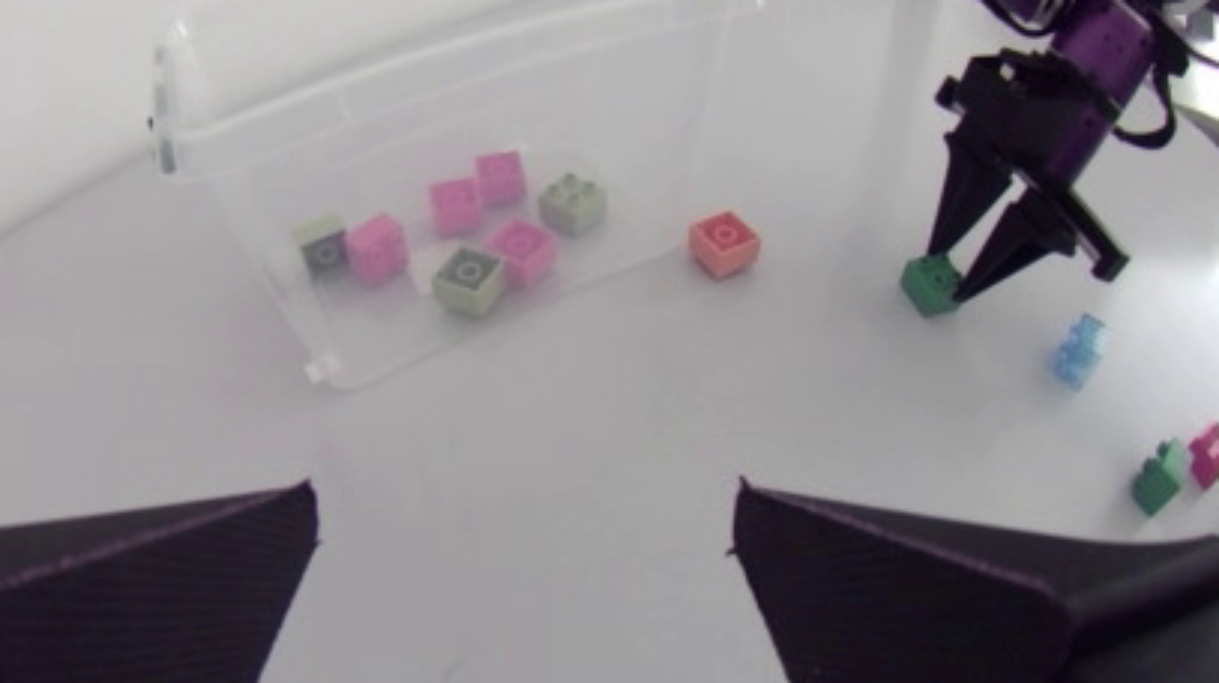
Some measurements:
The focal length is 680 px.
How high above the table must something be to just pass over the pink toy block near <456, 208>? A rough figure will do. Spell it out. Eleven centimetres
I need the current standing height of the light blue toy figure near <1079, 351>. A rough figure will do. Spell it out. Three centimetres
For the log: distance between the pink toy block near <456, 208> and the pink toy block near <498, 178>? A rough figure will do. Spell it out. Two centimetres
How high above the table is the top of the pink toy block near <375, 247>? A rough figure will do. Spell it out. Ten centimetres
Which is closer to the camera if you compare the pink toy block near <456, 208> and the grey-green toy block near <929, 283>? The pink toy block
